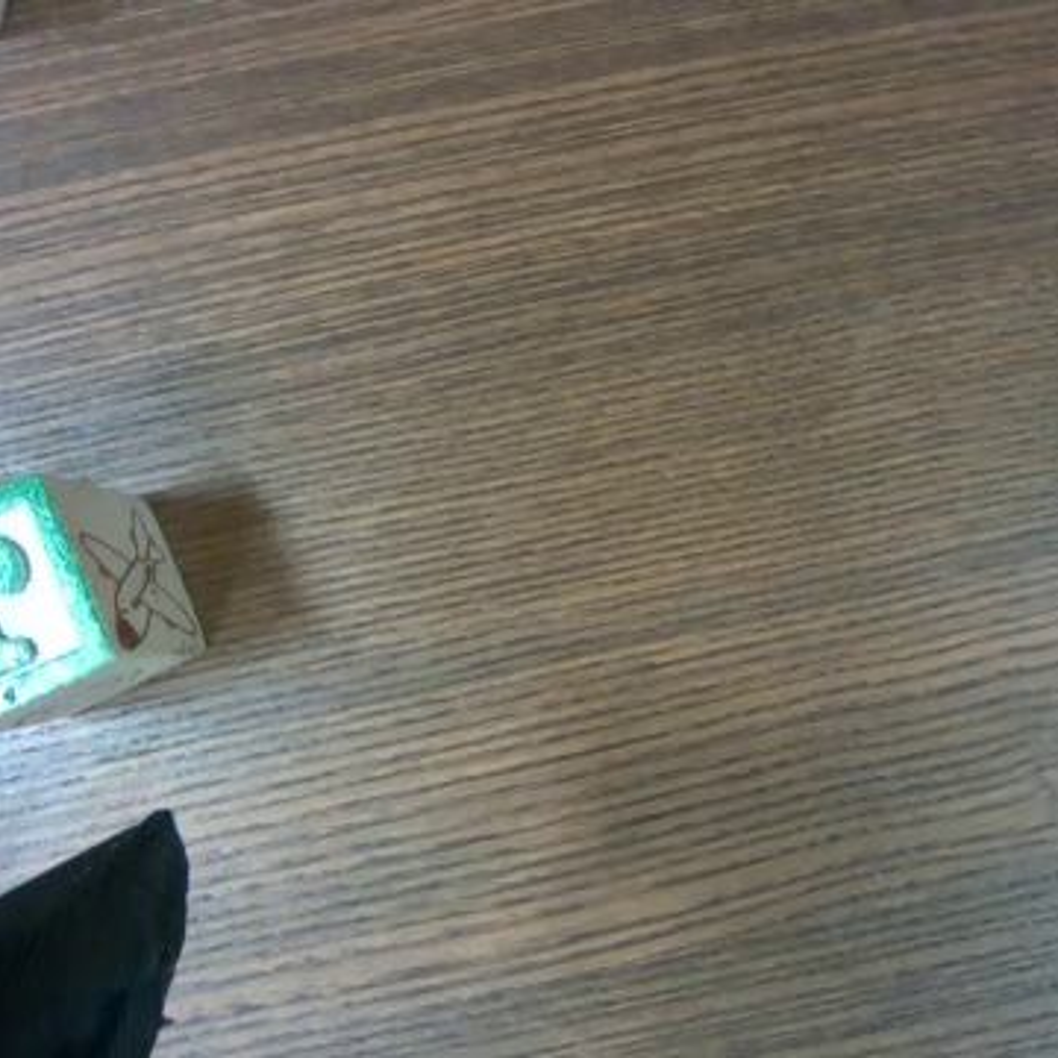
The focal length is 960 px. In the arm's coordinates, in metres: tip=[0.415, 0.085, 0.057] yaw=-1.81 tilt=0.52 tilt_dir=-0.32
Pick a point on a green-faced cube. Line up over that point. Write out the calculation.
Green-faced cube: pixel (24, 601)
Spot straight below the gripper: (629, 768)
Gap right in the picture ≈ -0.086 m
Gap up in the picture ≈ 0.026 m
Picture right, in the arm's axes = (cos(yaw), sin(yaw)) = (cos(-1.81), sin(-1.81)) = (-0.237, -0.972)
Picture up, in the arm's axes = (-sin(yaw), cos(yaw)) = (0.972, -0.237)
Move = gap right · picture right + gap up · picture up = -0.086 · (-0.237, -0.972) + 0.026 · (0.972, -0.237) = (0.046, 0.077) m
New position = tip + move = (0.415, 0.085) + (0.046, 0.077) = (0.461, 0.162) m
Length of the move = √(0.046² + 0.077²) = 0.090 m
Lined up before moving (within 0.02 m)? 0.090 ≥ 0.02, so no
